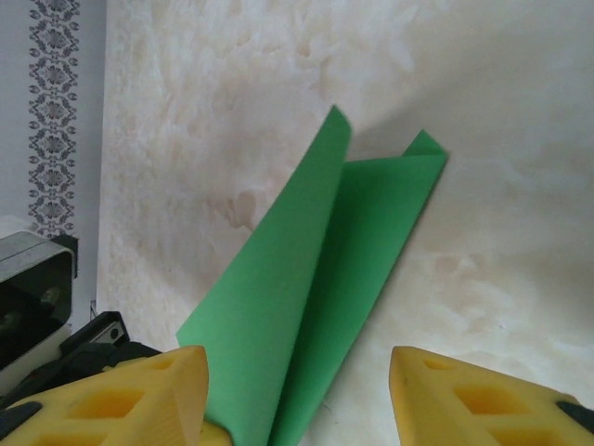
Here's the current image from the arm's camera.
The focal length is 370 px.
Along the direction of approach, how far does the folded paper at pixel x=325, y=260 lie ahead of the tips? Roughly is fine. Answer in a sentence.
It's 8 cm.
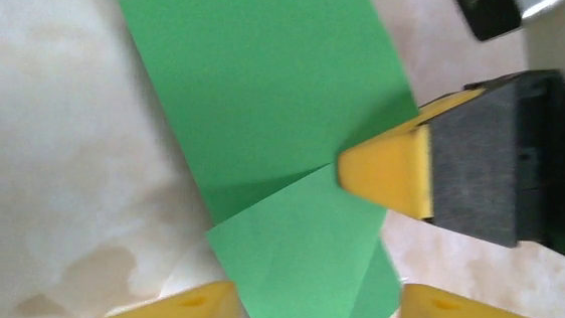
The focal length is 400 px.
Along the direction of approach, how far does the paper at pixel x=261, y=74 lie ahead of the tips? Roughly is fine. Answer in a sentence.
It's 9 cm.
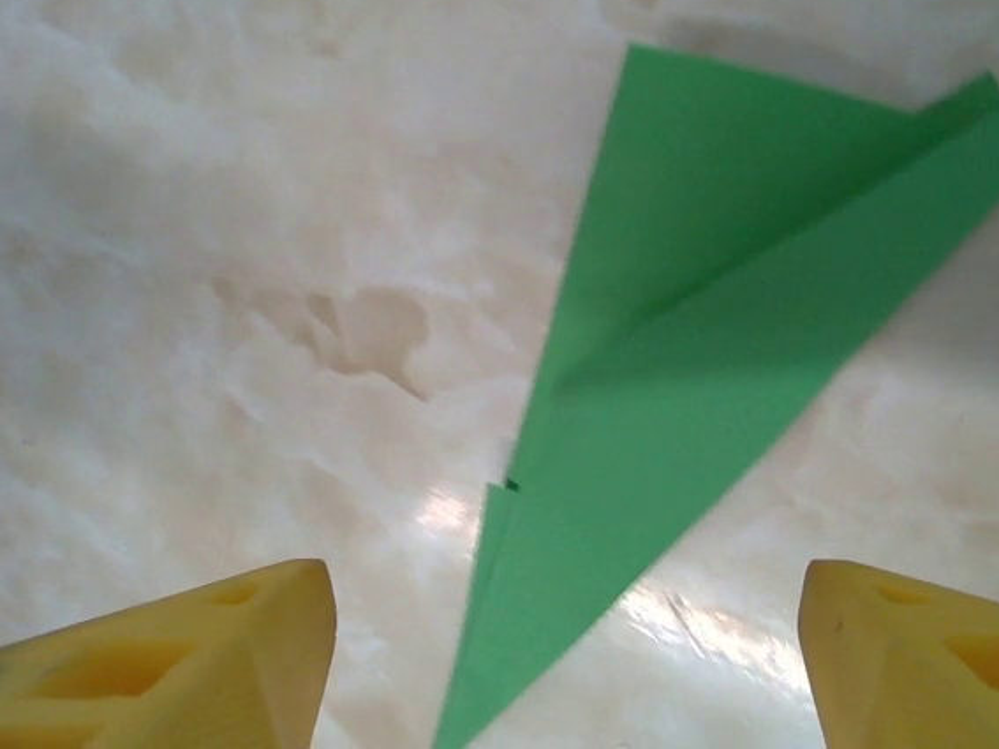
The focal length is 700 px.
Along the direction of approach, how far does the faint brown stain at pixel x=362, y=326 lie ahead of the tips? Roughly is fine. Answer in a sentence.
It's 10 cm.
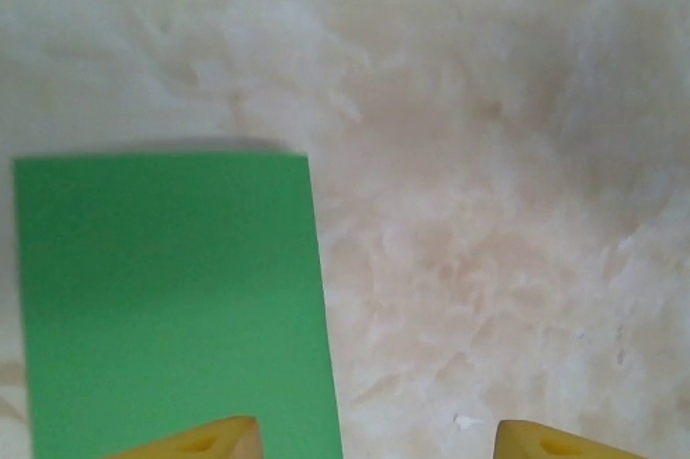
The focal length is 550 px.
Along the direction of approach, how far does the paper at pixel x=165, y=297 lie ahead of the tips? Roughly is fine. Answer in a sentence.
It's 9 cm.
